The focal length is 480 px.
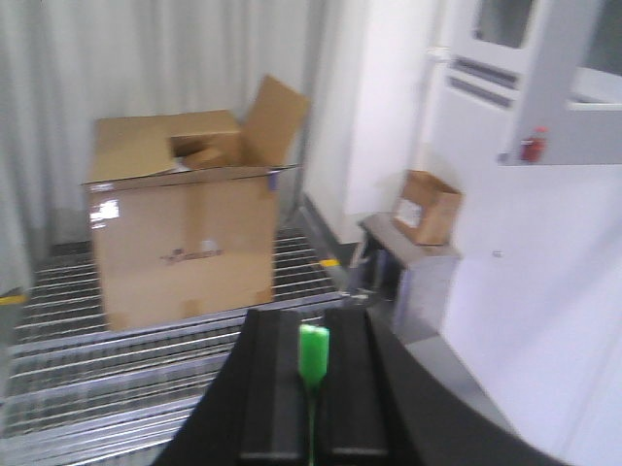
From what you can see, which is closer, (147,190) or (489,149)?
(147,190)

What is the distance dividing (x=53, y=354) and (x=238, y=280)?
1.775ft

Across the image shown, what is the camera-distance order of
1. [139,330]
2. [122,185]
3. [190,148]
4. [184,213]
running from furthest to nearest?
[190,148] → [139,330] → [184,213] → [122,185]

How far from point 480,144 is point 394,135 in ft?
1.554

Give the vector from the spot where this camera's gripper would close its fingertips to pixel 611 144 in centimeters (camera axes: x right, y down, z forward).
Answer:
(49.9, -15.2, 68.0)

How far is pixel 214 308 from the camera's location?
1466 mm

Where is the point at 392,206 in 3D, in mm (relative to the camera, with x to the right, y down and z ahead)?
(350, -47, 2044)

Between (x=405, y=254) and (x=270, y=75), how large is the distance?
0.736 meters

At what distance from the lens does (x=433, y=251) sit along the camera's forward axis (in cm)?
158.3

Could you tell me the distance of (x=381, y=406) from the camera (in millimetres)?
78

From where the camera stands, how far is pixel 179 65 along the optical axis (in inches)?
67.54

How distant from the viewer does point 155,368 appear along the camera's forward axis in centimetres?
133.8

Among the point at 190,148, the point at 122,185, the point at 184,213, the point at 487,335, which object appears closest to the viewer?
the point at 122,185

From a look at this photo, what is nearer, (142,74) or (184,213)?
(184,213)

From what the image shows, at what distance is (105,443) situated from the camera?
1229mm

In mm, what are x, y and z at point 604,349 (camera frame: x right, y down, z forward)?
(668, 299, 1095)

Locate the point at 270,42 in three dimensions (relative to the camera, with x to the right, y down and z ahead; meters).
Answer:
(-0.138, -0.616, 1.690)

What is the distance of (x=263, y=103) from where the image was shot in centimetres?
156.5

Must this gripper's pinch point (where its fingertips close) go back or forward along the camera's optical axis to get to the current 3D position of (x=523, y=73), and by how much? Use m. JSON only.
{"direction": "forward", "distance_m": 0.632}

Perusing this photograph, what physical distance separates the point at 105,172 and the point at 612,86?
3.954 feet

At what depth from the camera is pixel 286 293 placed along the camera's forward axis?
1593 millimetres

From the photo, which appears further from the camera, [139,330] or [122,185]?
[139,330]

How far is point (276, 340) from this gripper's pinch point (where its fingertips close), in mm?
27

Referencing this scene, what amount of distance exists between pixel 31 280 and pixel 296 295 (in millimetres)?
1006

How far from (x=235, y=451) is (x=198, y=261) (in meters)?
1.344

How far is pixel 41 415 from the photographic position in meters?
1.228

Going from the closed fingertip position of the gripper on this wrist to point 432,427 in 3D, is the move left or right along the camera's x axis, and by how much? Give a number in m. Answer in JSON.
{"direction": "right", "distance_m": 0.018}
